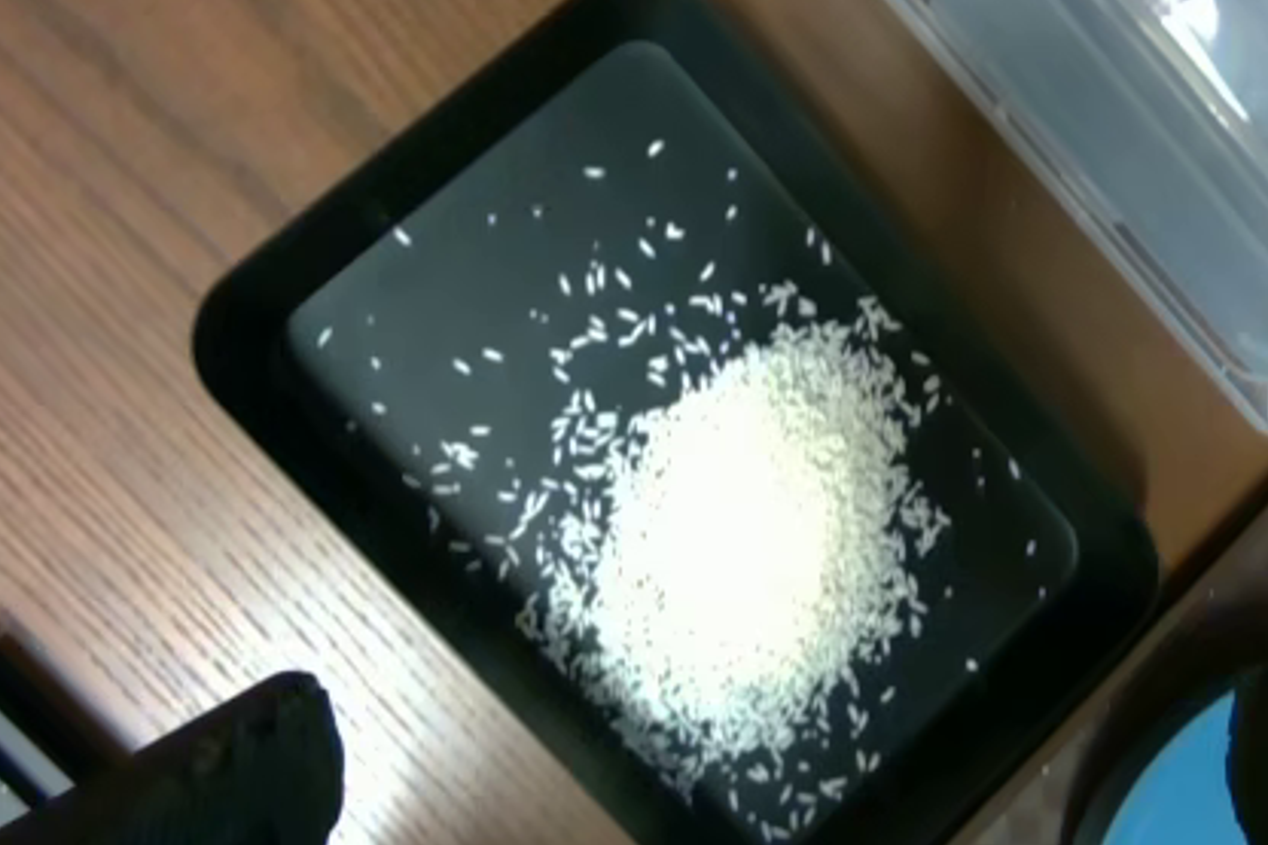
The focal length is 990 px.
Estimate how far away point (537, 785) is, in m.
0.331
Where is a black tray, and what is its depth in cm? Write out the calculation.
Position in the image: (406, 279)
Opposite edges: (400, 135), (1004, 777)
Size in the image = sqrt((1004 - 400)**2 + (777 - 135)**2) = 881 px
Physical size ~ 29.0 cm
Depth = focal length * physical size / size in the image = 990 * 29.0 / 881 = 32.6 cm
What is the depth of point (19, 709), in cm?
30.6
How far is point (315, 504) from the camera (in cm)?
30.4
